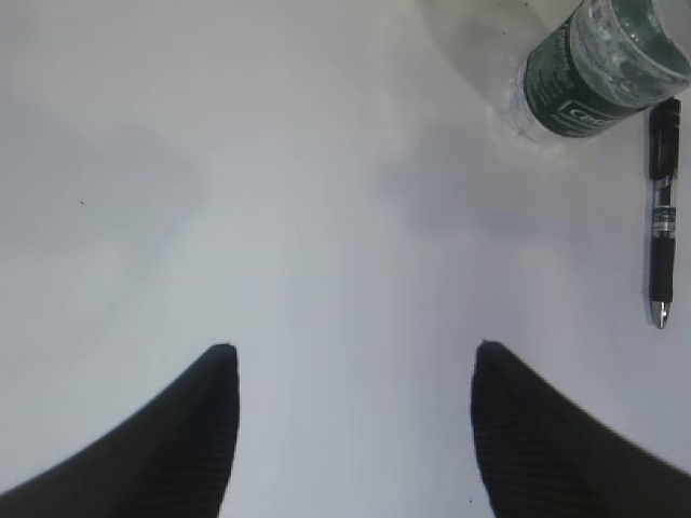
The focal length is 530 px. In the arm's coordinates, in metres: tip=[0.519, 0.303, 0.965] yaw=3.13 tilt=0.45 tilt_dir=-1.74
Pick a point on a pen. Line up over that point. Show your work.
Pen: at (665, 113)
Spot straight below the gripper: (326, 319)
Offset right in the image ~ 0.204 m
Offset up in the image ~ 0.126 m
Image right, in the arm's axes = (cos(yaw), sin(yaw)) = (cos(3.13), sin(3.13)) = (-1.000, 0.012)
Image up, in the arm's axes = (-sin(yaw), cos(yaw)) = (-0.012, -1.000)
Move = offset right * image right + offset up * image up = 0.204 * (-1.000, 0.012) + 0.126 * (-0.012, -1.000) = (-0.206, -0.124) m
Goal = tip + move = (0.519, 0.303) + (-0.206, -0.124) = (0.313, 0.179) m
Length of the move = sqrt((-0.206)**2 + (-0.124)**2) = 0.240 m
Lined up before moving (within 0.02 m)? 0.240 >= 0.02, so no
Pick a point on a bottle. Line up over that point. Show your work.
Bottle: at (615, 59)
Spot straight below the gripper: (326, 319)
Offset right in the image ~ 0.118 m
Offset up in the image ~ 0.117 m
Image right, in the arm's axes = (cos(yaw), sin(yaw)) = (cos(3.13), sin(3.13)) = (-1.000, 0.012)
Image up, in the arm's axes = (-sin(yaw), cos(yaw)) = (-0.012, -1.000)
Move = offset right * image right + offset up * image up = 0.118 * (-1.000, 0.012) + 0.117 * (-0.012, -1.000) = (-0.119, -0.116) m
Goal = tip + move = (0.519, 0.303) + (-0.119, -0.116) = (0.400, 0.187) m
Length of the move = sqrt((-0.119)**2 + (-0.116)**2) = 0.166 m
Lined up before moving (within 0.02 m)? 0.166 >= 0.02, so no
